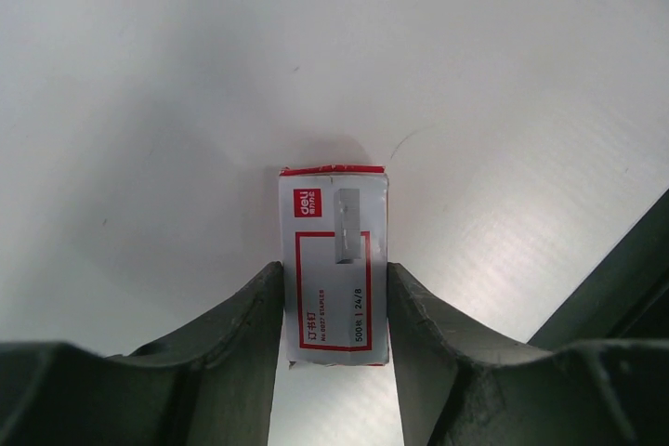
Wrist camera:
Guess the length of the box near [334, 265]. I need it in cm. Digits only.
6.9
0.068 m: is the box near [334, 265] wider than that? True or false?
False
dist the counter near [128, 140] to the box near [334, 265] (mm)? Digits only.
97
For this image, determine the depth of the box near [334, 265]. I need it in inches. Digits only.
5.4
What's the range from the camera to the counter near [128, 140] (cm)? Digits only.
15.8
